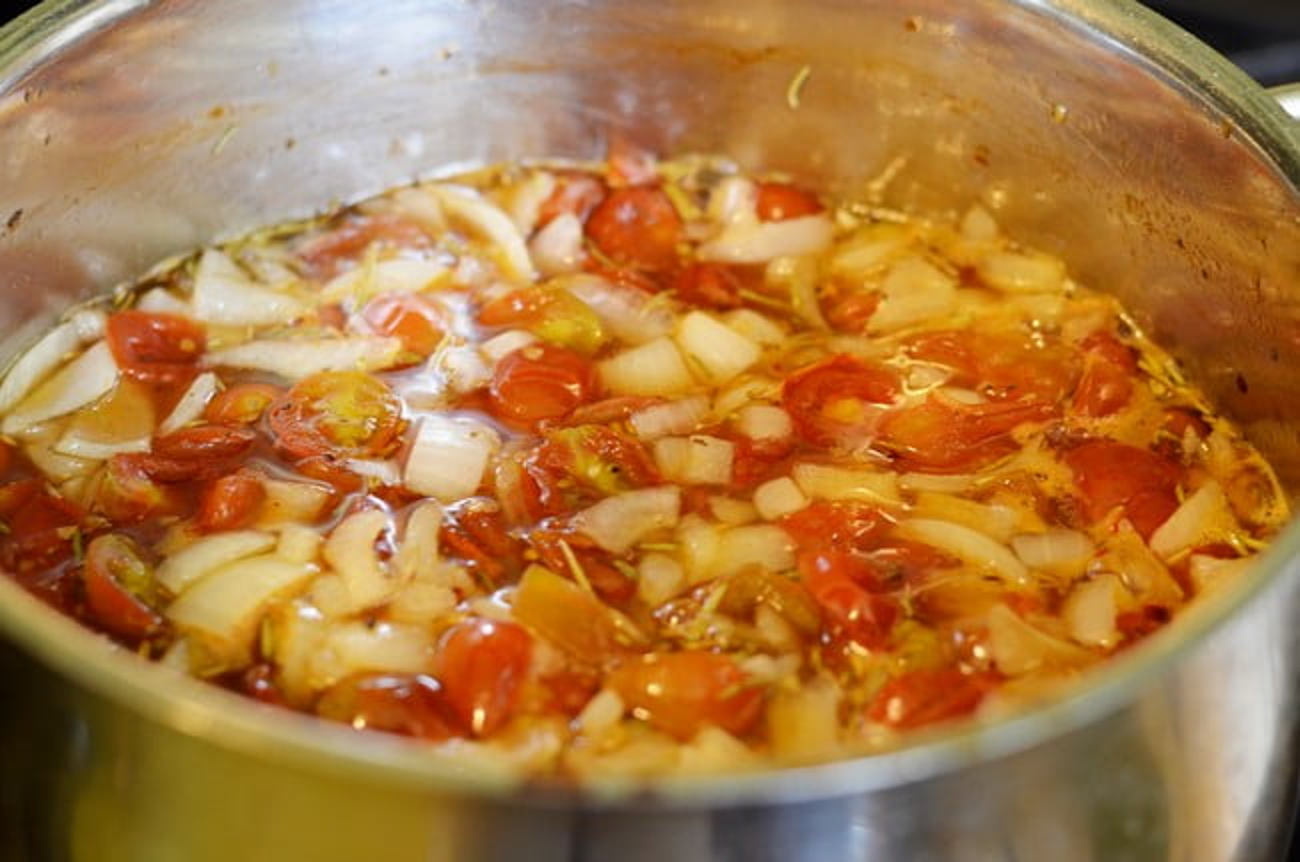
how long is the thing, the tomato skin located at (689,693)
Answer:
around 0.9 in
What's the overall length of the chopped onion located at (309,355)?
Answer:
About 1.4 in, I think.
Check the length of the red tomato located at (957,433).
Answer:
I'd say 1.2 in.
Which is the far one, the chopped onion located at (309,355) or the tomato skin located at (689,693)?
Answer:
The chopped onion, by depth.
